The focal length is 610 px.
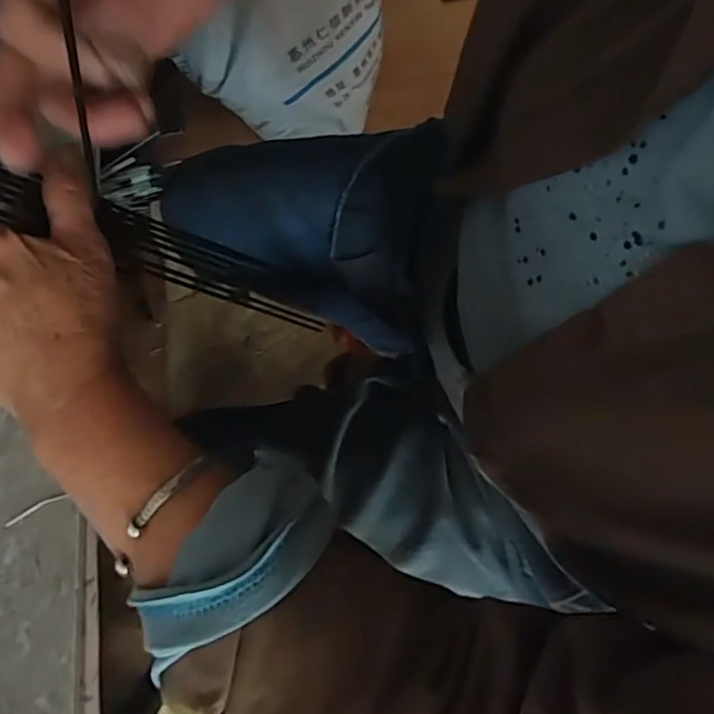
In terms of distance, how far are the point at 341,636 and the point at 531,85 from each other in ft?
0.731

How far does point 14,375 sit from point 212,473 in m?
0.099

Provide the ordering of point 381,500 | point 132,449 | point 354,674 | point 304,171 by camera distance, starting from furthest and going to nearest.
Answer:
1. point 304,171
2. point 381,500
3. point 132,449
4. point 354,674

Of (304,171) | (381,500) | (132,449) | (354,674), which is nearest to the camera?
(354,674)

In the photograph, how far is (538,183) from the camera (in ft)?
0.908

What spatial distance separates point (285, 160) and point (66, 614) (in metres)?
0.440

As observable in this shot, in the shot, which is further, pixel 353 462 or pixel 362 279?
pixel 362 279

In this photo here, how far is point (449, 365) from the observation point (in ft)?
1.421

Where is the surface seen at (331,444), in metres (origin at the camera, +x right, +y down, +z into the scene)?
(-0.025, 0.064, 0.501)

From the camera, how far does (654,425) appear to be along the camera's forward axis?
0.206 m

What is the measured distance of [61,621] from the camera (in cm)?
27.3

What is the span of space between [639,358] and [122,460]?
19.1 cm

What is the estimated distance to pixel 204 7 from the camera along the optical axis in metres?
0.266

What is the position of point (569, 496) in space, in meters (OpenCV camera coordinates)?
(0.075, 0.048, 0.250)

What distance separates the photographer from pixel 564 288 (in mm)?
275

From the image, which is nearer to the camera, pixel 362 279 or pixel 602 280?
pixel 602 280

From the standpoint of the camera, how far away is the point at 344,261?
22.18 inches

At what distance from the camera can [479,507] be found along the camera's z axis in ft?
1.553

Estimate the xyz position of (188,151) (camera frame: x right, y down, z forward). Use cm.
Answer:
(-34.4, -41.8, 115.0)

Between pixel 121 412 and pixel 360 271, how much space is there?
1.152 feet

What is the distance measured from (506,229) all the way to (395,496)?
0.237 m

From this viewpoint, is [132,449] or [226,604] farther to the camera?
[132,449]

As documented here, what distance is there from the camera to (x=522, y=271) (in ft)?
1.038
